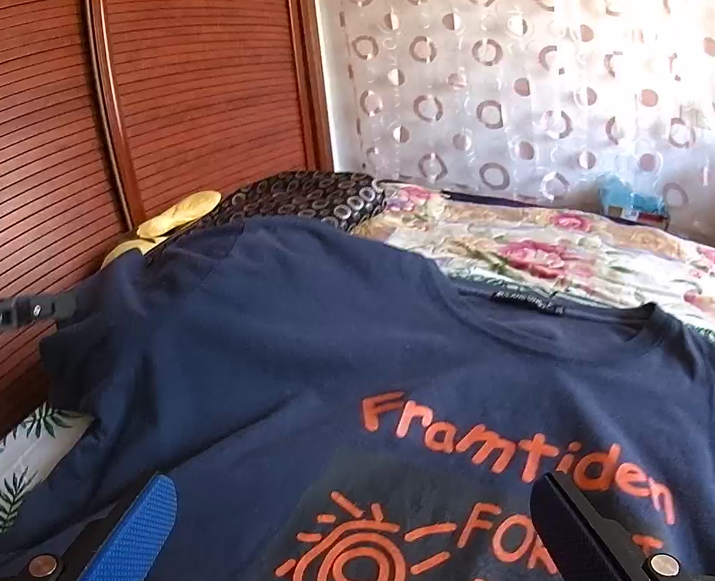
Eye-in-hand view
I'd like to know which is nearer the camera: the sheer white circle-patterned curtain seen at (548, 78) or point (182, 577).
Point (182, 577) is closer to the camera.
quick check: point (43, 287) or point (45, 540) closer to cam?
Going with point (45, 540).
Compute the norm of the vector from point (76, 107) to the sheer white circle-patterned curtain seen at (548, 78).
Just about 1819 mm.
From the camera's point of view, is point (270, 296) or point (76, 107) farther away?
Point (76, 107), it's more distant.
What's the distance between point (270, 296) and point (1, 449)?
Roughly 312 mm.
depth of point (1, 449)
The depth is 275 mm.
